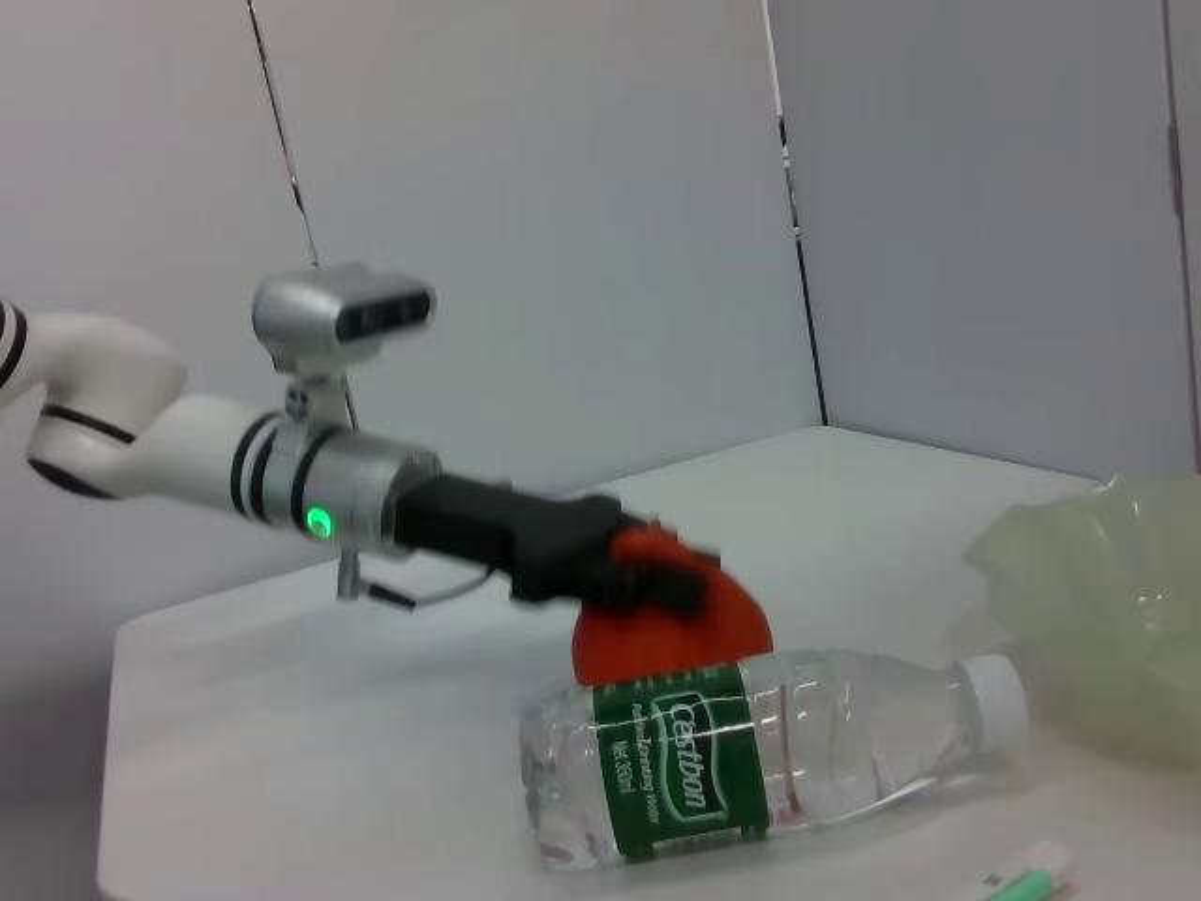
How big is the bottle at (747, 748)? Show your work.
Actual size ≈ 18.2 cm
Endpoints: (526, 788), (1023, 699)
Apparent size = √((1023 − 526)² + (788 − 699)²) = 505 px
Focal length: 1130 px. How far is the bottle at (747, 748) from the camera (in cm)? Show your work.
Depth = focal length × actual size ÷ apparent size = 1130 × 18.2 ÷ 505 = 40.7 cm
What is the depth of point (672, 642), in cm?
48.3
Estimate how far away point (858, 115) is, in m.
0.847
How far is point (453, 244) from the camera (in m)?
0.875
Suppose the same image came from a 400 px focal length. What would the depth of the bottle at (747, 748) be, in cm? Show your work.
Depth = focal length × actual size ÷ apparent size = 400 × 18.2 ÷ 505 = 14.4 cm
